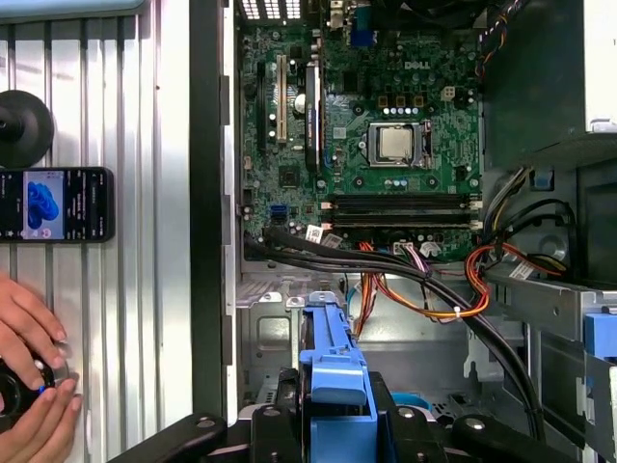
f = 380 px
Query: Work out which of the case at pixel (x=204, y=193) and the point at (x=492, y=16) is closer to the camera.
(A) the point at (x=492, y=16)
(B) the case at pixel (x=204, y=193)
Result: B
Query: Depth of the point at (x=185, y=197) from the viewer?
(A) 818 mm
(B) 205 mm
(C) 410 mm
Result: C
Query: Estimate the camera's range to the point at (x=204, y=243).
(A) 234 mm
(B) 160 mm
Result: A
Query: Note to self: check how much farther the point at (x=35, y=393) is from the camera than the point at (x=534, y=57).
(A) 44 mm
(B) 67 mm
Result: B
